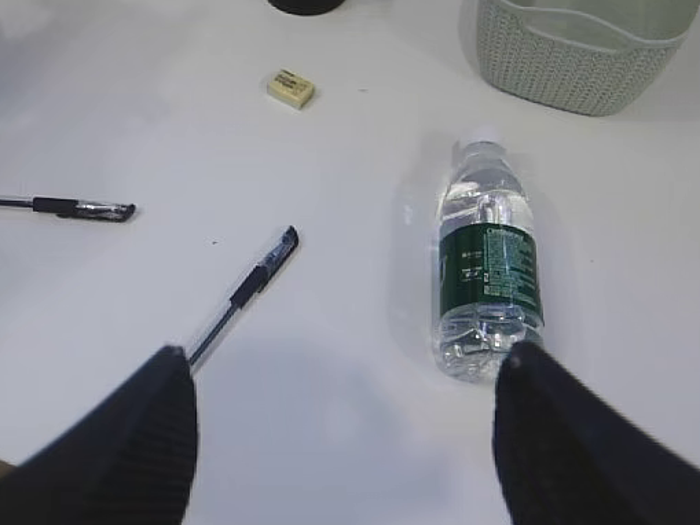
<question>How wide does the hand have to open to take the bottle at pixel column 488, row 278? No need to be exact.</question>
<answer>0.06 meters</answer>
